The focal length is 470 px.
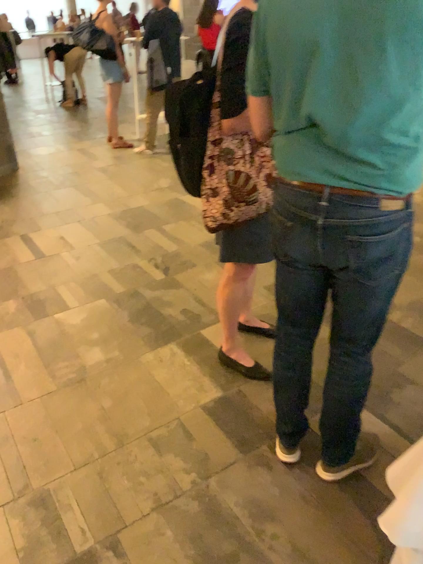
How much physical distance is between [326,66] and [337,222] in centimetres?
36

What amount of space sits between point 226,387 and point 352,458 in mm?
596

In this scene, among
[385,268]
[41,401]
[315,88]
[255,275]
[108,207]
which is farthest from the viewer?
[108,207]

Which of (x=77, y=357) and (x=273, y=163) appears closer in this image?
(x=273, y=163)

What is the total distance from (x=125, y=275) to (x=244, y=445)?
4.69 feet

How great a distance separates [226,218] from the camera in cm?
163

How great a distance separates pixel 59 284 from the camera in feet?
9.12

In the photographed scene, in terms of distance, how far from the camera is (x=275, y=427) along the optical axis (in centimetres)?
167

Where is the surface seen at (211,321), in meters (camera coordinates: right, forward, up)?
(0.00, 2.42, -0.24)

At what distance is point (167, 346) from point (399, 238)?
1.38 m

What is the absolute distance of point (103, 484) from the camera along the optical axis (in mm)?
1611

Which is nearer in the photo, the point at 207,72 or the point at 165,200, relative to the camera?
the point at 207,72

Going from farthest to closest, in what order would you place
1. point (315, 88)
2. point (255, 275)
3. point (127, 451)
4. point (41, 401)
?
point (255, 275) → point (41, 401) → point (127, 451) → point (315, 88)

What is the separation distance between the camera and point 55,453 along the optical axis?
1.73 metres

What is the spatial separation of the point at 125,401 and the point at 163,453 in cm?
32

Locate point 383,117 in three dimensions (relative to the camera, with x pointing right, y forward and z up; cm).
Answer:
(38, 103, 35)

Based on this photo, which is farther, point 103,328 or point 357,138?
point 103,328

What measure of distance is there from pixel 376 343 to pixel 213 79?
58.5 inches

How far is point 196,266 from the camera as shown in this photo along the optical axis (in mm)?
2920

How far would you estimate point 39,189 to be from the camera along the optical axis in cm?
428

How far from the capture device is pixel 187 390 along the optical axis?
6.56ft

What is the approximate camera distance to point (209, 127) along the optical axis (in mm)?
1541

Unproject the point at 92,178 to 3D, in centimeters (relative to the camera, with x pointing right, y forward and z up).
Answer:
(-113, 451, 94)
